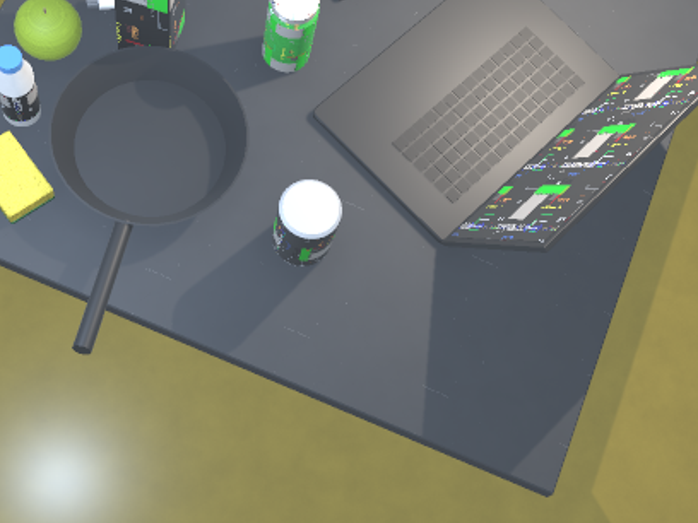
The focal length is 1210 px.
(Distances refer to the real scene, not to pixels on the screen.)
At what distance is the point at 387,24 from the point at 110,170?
421 millimetres

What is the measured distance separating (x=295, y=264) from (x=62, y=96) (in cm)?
34.8

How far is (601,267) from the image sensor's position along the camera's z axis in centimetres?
155.8

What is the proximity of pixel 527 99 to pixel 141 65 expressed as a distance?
50.5 cm

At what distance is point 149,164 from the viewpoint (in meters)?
1.513

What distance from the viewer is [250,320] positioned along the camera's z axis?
1.472 metres

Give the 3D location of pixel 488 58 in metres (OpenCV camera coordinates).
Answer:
(0.187, -0.271, 1.618)

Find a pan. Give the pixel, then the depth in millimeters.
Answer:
[144, 149], 1519 millimeters

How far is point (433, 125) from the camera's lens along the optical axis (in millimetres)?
1576

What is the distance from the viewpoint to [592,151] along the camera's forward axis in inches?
57.94

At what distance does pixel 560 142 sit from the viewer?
156.2 centimetres

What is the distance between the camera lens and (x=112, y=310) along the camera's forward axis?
1467mm

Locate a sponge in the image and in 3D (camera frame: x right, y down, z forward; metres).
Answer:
(11, 176), at (-0.402, -0.101, 1.458)

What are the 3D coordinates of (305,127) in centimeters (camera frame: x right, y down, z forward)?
(-5.6, -17.3, 156.3)

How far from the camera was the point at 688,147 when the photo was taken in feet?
7.965

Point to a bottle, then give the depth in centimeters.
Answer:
(16, 88), 141.6 centimeters
